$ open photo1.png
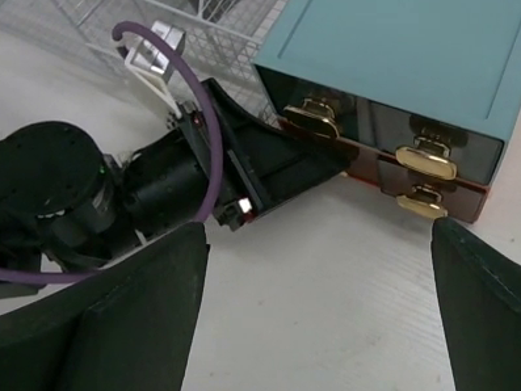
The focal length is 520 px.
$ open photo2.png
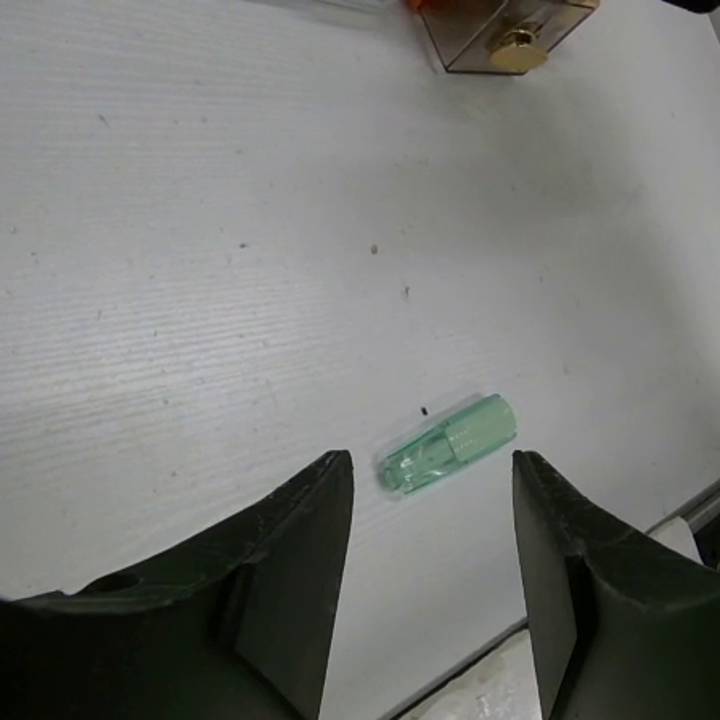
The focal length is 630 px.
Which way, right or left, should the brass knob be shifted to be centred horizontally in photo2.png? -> left
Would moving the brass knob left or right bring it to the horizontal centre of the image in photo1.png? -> left
